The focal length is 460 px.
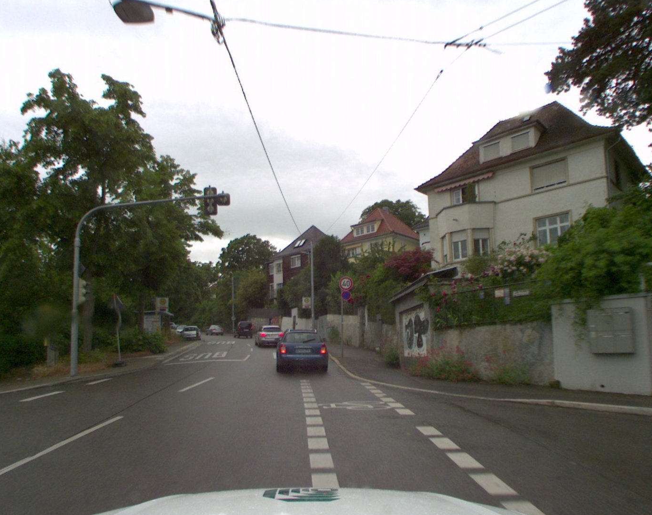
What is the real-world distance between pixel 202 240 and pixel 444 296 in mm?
17308

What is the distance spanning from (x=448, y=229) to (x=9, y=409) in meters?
25.1

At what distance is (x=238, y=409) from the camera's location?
769 cm

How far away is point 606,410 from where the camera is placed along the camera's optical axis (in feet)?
25.0

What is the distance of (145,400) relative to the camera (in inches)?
351

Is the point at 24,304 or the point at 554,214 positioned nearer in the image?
the point at 24,304

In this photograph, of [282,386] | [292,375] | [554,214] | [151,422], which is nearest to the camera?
[151,422]

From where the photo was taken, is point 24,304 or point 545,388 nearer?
point 545,388

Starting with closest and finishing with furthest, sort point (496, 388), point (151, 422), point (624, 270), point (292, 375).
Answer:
1. point (151, 422)
2. point (624, 270)
3. point (496, 388)
4. point (292, 375)

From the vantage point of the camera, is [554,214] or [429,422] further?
[554,214]

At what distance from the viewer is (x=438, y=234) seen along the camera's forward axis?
30965mm

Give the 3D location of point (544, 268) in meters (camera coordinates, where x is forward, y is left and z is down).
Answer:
(10.90, -4.93, 0.29)

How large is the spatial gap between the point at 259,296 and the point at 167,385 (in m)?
57.1

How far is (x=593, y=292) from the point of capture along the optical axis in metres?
9.80

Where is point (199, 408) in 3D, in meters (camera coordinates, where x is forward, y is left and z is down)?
(7.92, 2.30, 2.68)

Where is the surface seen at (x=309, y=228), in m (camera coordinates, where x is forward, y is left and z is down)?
(68.06, 2.66, -3.97)

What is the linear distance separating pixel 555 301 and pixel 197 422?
799 cm

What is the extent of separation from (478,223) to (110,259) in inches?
788

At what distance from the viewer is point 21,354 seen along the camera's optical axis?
18.8m

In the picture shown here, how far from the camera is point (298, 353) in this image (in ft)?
46.3

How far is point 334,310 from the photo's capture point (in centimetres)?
3471

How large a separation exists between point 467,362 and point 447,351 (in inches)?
41.5

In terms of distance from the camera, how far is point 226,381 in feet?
38.9
